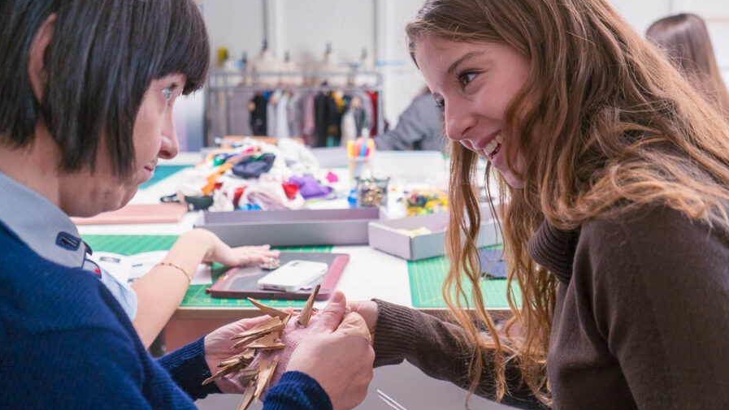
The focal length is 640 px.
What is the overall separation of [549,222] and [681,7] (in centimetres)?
730

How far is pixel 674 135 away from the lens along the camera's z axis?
90cm

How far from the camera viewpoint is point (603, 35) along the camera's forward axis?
38.9 inches

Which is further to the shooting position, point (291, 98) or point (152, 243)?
point (291, 98)

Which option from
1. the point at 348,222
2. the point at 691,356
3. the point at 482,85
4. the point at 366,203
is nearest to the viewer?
the point at 691,356

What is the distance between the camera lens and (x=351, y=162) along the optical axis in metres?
2.90

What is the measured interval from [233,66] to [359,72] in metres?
1.39

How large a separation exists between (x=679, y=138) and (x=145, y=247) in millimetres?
1603

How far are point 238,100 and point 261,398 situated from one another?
6335 millimetres

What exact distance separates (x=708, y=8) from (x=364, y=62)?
383 centimetres

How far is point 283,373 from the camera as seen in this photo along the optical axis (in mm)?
1020

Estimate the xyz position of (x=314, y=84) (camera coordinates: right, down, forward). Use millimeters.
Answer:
(-558, -1363, 7213)

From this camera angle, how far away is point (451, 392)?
5.39 feet

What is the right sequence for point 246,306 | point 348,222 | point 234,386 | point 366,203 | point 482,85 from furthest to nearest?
point 366,203 > point 348,222 > point 246,306 > point 234,386 > point 482,85

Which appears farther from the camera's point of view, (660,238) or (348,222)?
(348,222)

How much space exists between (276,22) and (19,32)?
6.88 m

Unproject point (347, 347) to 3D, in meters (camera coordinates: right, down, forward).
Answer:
(-0.03, 0.23, 1.02)

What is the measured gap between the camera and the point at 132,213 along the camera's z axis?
2439 mm

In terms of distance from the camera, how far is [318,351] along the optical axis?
980 mm

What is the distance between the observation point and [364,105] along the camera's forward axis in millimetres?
6941

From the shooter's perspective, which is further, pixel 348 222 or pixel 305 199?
pixel 305 199

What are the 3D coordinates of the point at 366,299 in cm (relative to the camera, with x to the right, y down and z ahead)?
(0, 22, 145)

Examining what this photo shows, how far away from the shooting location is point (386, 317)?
4.30 ft
